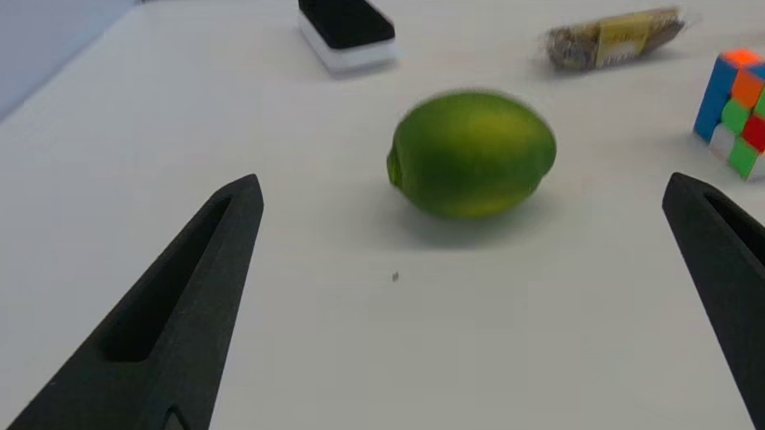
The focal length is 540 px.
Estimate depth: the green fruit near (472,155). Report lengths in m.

0.255 metres

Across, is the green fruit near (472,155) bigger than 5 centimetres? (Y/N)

Y

